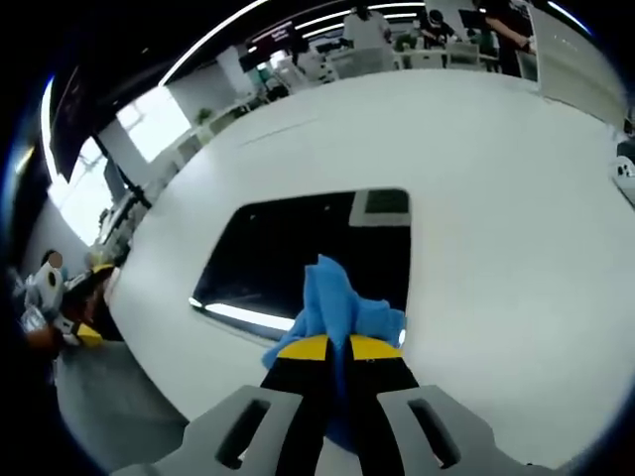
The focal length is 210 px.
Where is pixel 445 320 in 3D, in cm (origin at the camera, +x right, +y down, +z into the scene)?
(7.9, 5.2, 11.8)

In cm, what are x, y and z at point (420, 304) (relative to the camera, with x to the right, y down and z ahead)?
(6.4, 4.3, 13.1)

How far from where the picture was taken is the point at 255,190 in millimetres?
306

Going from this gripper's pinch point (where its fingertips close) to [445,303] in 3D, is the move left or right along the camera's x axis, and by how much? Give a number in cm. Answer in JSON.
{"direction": "right", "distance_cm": 7.0}

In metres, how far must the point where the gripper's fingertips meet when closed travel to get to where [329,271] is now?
0.039

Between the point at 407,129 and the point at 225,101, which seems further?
the point at 225,101

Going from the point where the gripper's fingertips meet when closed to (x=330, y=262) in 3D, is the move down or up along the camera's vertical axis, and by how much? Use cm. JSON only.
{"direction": "up", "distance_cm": 4.3}

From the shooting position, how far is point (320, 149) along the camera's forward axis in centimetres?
31.9

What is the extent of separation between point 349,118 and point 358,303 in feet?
1.283

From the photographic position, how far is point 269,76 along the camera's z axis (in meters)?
2.821

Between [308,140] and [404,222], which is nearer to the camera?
[404,222]

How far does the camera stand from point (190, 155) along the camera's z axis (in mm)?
3719

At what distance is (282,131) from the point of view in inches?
18.40

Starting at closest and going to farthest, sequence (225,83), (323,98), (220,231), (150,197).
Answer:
(220,231) → (323,98) → (150,197) → (225,83)

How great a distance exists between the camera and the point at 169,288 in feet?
0.807

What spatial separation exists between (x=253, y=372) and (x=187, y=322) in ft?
0.389

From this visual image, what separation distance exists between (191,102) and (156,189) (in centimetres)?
269.9

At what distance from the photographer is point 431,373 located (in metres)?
0.101

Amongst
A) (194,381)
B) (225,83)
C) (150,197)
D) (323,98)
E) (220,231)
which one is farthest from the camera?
(225,83)

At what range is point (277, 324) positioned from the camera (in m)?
0.152

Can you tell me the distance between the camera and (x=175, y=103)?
11.354ft

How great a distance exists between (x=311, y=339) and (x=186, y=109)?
6.455 metres

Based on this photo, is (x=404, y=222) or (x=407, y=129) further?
(x=407, y=129)

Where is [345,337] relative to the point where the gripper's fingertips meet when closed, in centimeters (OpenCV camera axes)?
(-0.2, -0.4, -2.3)

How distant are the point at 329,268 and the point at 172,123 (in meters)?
6.108

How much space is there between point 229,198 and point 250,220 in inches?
4.59

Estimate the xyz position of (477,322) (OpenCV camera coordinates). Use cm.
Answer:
(10.1, 5.3, 10.7)
